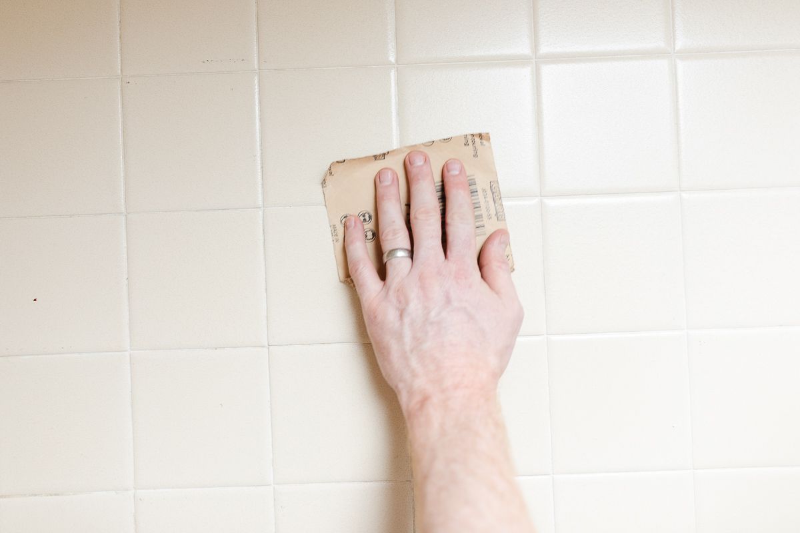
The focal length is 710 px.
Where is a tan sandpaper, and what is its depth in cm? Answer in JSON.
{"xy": [363, 204], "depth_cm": 55.3}
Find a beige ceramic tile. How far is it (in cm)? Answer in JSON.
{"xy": [619, 403], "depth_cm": 55.6}
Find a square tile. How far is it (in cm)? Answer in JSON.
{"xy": [613, 263], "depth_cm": 55.7}
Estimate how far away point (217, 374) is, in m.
0.558
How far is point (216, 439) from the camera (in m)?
0.556
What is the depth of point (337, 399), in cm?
55.7
